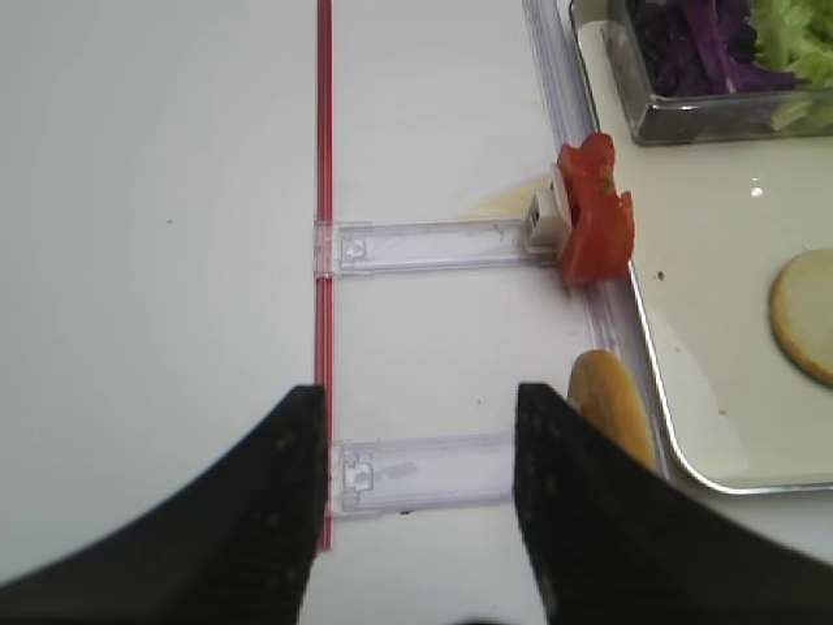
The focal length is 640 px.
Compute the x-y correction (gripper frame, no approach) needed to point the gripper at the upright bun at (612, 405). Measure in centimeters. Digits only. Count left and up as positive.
(-8.3, -7.9)

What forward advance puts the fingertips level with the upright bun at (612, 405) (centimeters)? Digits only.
13.2

